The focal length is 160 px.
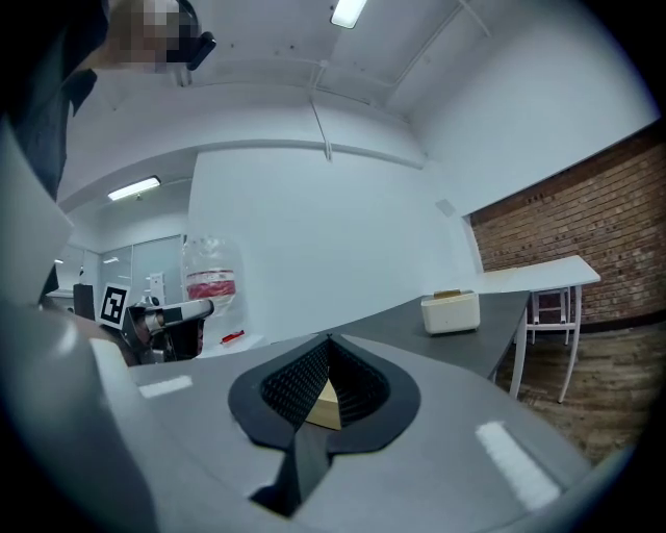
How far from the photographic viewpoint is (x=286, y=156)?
1.017 meters

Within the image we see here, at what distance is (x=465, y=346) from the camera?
360 mm

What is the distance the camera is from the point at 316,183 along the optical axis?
1.053 meters

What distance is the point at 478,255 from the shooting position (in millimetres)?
1387

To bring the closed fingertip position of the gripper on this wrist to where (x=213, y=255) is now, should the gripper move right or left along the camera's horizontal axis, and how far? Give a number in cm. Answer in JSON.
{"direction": "left", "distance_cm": 46.5}

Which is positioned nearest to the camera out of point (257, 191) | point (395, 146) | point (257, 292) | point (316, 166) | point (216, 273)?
point (216, 273)

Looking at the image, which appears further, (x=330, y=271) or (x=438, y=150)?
(x=438, y=150)

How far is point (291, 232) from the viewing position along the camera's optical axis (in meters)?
0.932

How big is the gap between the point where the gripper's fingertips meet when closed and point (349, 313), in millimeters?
898

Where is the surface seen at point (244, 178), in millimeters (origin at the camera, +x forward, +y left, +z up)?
(883, 592, 571)

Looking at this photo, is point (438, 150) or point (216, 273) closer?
point (216, 273)

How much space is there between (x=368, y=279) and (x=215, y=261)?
878 mm

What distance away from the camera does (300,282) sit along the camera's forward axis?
895 mm

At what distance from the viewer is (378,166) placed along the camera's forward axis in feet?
4.299

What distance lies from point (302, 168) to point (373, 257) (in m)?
0.837

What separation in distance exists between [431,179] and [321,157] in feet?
4.440

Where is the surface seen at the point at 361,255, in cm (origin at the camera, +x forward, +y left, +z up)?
(106.3, -19.3, 6.2)

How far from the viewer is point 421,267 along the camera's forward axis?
124.9cm

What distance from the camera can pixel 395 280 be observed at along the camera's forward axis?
3.694 feet

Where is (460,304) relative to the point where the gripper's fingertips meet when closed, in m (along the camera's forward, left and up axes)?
(0.328, -0.432, -0.080)

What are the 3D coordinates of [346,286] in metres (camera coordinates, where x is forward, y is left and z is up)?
(0.984, -0.080, -0.140)

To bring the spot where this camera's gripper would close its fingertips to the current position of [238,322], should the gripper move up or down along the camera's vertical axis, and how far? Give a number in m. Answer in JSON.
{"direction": "down", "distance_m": 0.178}

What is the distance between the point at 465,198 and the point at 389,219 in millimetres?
1011

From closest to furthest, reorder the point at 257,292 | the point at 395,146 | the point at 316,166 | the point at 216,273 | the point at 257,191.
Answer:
the point at 216,273, the point at 257,292, the point at 257,191, the point at 316,166, the point at 395,146

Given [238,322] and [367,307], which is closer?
[238,322]

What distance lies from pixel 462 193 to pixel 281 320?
6.752 feet

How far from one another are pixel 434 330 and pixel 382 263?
26.58 inches
